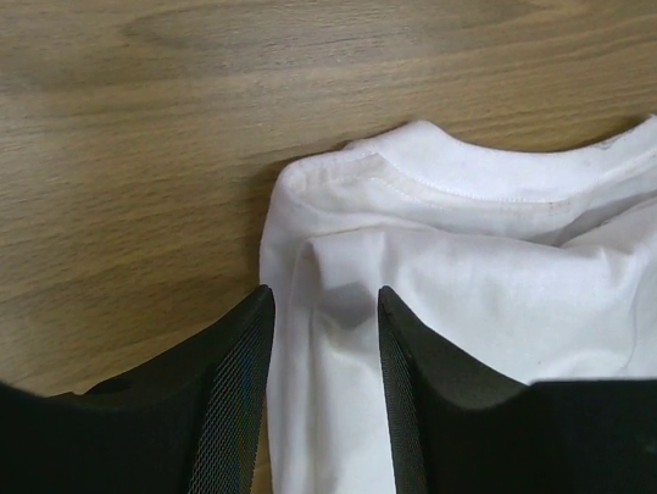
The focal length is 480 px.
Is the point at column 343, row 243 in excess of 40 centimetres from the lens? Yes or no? No
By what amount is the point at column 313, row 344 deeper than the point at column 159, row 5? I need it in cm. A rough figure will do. Approx. 3 centimetres
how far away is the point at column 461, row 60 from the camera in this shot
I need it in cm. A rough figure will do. Approx. 18 centimetres
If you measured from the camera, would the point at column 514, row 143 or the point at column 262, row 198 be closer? The point at column 262, row 198
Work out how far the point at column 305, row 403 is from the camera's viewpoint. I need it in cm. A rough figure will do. Approx. 17 centimetres
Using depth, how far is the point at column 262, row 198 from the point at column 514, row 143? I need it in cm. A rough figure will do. Approx. 11 centimetres
